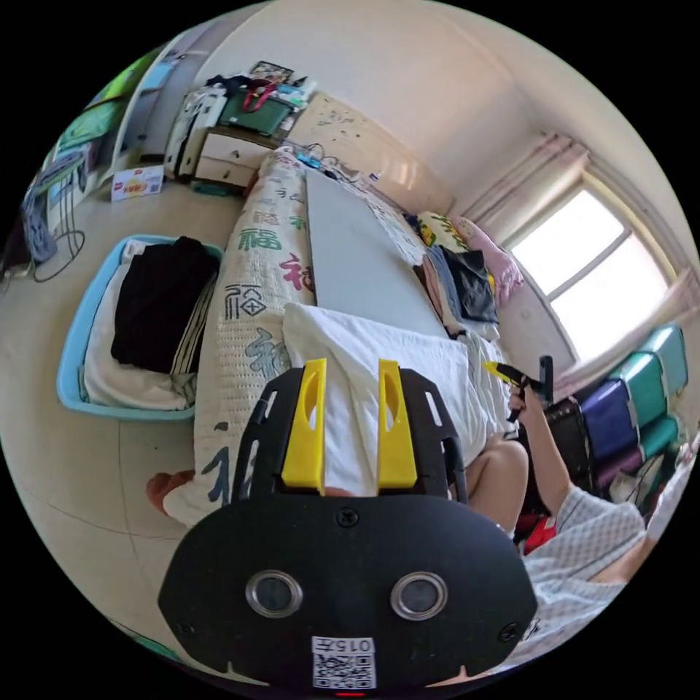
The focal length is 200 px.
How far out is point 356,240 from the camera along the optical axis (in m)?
0.630

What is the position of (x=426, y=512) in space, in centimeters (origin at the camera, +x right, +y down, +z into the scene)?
(2.0, 4.4, 4.5)

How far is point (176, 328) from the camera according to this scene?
37.6cm

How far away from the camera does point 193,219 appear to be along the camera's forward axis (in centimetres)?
87.9

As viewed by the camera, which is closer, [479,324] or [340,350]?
[340,350]

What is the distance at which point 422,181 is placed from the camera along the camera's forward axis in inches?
68.79

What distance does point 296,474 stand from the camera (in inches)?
2.42

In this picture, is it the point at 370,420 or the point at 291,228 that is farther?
the point at 291,228

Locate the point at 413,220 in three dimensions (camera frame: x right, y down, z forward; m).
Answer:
(0.614, -1.376, 1.759)

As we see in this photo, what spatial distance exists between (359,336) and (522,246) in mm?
2483

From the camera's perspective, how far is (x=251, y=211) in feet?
1.445

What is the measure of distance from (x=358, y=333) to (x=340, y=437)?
18.7 cm

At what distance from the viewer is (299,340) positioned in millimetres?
285

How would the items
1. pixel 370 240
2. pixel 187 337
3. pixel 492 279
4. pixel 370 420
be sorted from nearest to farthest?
1. pixel 370 420
2. pixel 187 337
3. pixel 370 240
4. pixel 492 279

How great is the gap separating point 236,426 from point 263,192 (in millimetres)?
753

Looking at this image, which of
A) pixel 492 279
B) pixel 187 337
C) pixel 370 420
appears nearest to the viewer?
pixel 370 420

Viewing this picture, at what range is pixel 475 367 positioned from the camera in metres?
0.619

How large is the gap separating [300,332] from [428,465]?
260 mm

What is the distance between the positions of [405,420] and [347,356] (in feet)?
0.784

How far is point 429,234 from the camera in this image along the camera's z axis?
159.0cm

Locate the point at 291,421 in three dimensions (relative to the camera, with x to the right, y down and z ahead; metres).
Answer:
(-0.026, 0.027, 0.080)

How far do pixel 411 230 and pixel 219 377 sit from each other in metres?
1.995
